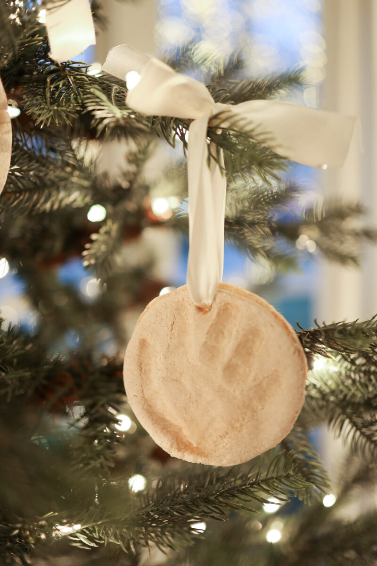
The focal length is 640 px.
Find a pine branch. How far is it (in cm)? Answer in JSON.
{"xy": [189, 505], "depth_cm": 33.7}
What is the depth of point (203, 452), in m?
0.320
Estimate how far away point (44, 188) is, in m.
0.443
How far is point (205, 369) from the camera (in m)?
0.311
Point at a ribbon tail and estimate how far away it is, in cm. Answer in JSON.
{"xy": [204, 217], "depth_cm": 29.9}
